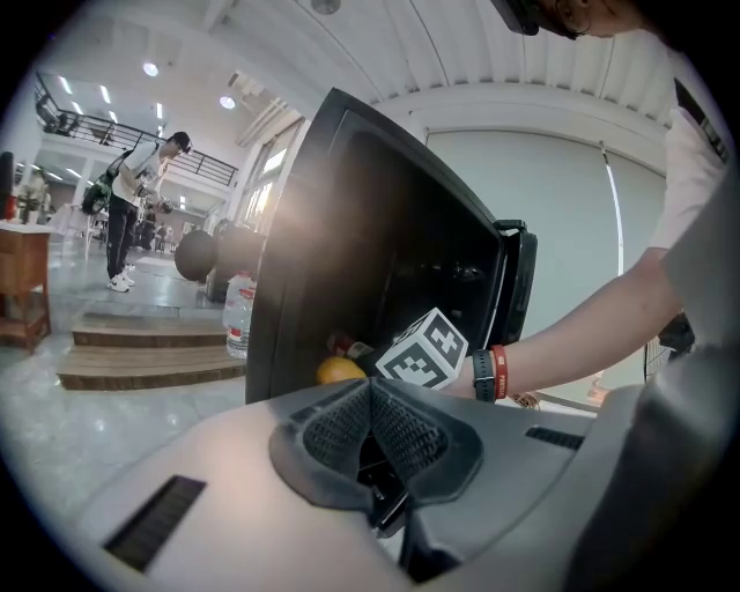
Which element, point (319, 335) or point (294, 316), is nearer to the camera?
point (294, 316)

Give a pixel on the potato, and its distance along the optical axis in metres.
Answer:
(339, 370), 0.288 metres

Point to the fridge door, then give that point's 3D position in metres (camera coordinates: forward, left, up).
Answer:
(513, 289), at (0.268, -0.264, 0.007)

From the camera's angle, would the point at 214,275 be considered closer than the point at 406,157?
No

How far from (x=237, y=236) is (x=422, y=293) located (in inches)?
83.78

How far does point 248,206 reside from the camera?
13.560 ft

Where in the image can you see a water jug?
(238,317)

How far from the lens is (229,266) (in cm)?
163.7

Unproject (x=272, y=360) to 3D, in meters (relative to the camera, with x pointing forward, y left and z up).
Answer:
(0.121, 0.076, -0.052)

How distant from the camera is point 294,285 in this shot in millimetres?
121

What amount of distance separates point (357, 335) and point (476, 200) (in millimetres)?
454

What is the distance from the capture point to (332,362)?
0.302m

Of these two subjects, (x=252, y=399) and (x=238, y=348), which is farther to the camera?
(x=238, y=348)

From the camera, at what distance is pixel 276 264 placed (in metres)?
0.112

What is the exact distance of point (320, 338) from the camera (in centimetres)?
46.6

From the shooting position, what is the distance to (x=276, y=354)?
0.122 m

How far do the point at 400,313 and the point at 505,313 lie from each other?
0.862ft

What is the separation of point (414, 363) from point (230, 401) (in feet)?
4.285

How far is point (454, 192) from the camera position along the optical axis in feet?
0.673

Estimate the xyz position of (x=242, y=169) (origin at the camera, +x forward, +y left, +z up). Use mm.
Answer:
(4575, 4487, 4381)
